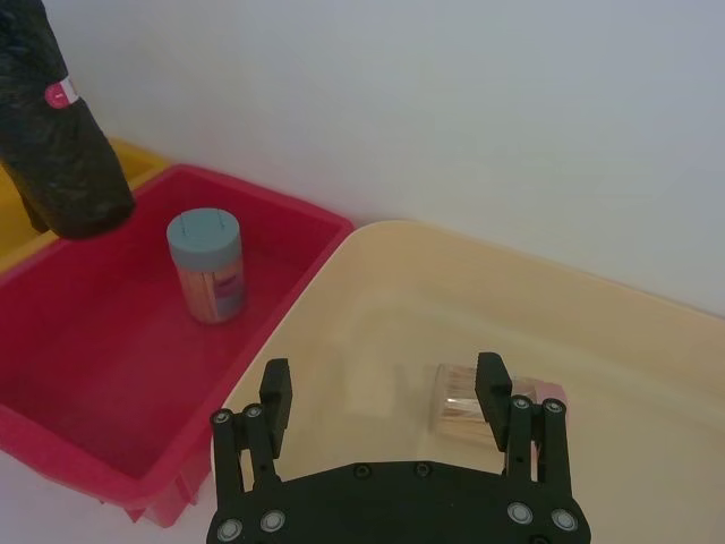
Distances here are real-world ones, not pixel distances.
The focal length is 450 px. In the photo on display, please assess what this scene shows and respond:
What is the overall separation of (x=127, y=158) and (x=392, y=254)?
254 millimetres

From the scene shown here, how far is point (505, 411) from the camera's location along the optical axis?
14.9 cm

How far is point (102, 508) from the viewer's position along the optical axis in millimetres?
256

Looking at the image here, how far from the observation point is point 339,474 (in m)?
0.109

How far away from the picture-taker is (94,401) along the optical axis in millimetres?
296

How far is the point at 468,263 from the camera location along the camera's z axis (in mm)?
352

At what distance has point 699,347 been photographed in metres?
0.321

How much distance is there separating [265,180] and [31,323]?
0.660 ft

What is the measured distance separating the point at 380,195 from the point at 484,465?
0.213m

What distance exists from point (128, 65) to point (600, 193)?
37.6 centimetres

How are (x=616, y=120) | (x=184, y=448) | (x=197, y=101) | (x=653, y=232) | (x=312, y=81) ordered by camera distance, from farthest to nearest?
(x=197, y=101) > (x=312, y=81) > (x=653, y=232) > (x=616, y=120) > (x=184, y=448)

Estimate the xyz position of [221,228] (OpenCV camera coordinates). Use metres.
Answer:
(-0.101, -0.031, 0.312)

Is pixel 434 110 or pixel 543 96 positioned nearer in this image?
pixel 543 96

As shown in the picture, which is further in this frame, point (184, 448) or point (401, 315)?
point (401, 315)

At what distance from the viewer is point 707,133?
244 mm

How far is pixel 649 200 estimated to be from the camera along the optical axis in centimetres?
28.0

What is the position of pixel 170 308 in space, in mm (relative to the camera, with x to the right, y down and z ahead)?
(-155, 29, 354)

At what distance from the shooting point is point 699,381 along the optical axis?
0.335 m

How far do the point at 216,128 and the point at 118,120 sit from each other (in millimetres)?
106

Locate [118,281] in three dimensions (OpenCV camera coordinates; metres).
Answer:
(-0.200, 0.008, 0.360)

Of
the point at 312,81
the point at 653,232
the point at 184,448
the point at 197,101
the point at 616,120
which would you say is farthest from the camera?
the point at 197,101

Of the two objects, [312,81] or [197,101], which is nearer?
[312,81]

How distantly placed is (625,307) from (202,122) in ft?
1.204
